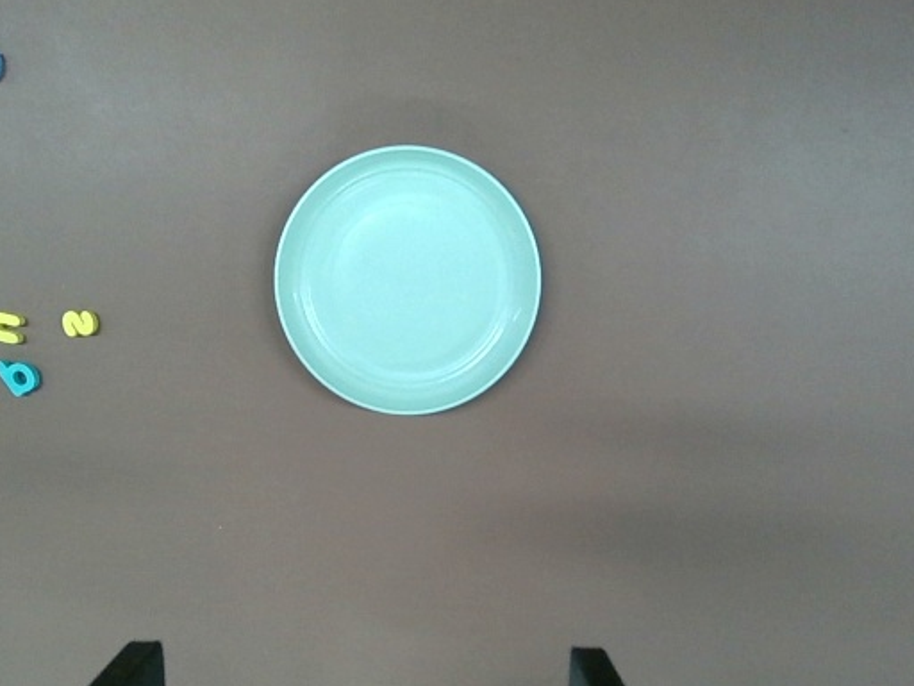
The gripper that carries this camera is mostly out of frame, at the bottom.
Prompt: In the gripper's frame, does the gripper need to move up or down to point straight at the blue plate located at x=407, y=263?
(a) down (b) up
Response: b

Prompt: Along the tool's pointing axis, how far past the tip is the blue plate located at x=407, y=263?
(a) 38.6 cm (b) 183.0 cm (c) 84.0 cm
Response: a

